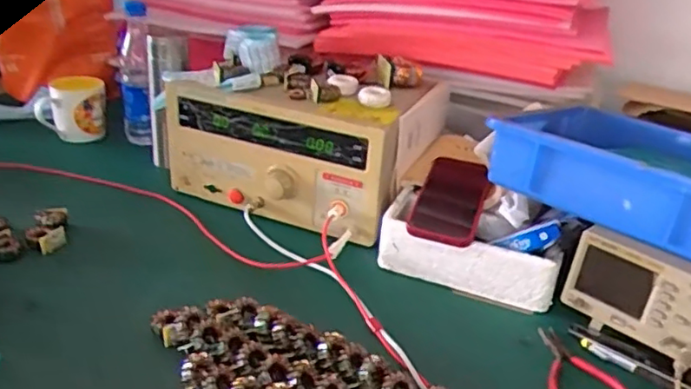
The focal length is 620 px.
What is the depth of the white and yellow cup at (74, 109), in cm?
98.1
